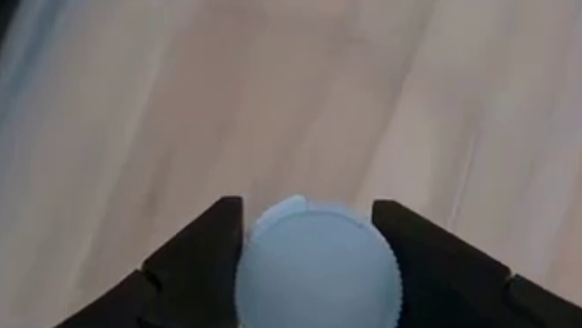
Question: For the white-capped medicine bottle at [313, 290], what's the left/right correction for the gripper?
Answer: Left: 3 mm.

